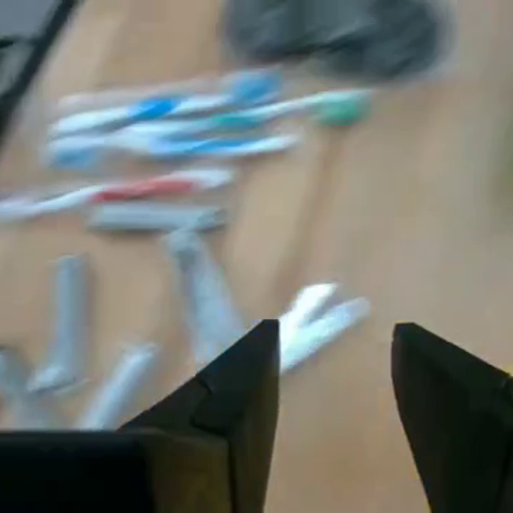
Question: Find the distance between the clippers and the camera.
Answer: 0.266m, roughly.

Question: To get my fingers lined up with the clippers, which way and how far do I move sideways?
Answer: 0.067m to the left to line up with the clippers.

